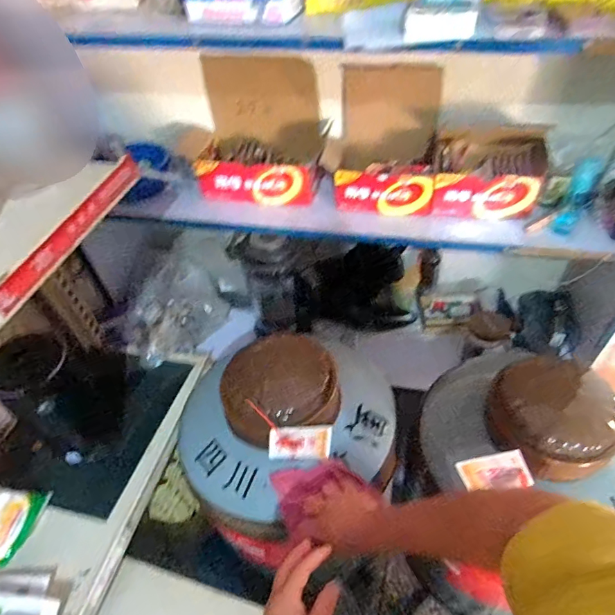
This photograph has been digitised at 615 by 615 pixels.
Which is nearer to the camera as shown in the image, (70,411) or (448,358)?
(70,411)

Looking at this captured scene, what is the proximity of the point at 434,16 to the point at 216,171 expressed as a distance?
1.671 ft

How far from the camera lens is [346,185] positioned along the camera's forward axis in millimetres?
891

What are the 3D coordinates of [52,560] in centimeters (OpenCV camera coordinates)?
(-44.0, 44.1, 73.6)

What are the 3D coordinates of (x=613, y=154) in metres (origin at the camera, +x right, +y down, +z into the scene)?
(0.601, -0.294, 0.844)

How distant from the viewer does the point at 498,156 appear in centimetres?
90.5

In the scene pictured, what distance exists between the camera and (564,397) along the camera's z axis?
2.054 ft

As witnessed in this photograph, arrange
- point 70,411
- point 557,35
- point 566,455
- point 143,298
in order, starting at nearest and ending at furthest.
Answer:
point 566,455 < point 557,35 < point 70,411 < point 143,298

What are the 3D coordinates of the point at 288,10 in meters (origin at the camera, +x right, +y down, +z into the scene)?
(-0.025, -0.450, 0.717)

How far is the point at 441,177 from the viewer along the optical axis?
842 mm

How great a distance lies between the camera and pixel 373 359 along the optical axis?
1.031 metres

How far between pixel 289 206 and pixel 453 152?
1.161 feet

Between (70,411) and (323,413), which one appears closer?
(323,413)

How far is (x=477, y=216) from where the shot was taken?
90.0cm

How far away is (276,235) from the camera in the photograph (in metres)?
0.950

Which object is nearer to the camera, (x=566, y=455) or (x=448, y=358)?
(x=566, y=455)

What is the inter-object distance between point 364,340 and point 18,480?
0.751m

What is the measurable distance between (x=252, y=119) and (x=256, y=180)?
15.2cm

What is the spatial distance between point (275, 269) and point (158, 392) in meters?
0.406

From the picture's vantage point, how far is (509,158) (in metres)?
0.897

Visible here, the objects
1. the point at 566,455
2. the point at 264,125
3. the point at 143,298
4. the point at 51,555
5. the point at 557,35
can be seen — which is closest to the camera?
the point at 566,455

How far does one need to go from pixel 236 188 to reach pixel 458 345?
0.633m

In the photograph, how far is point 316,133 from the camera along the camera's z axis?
0.974 meters
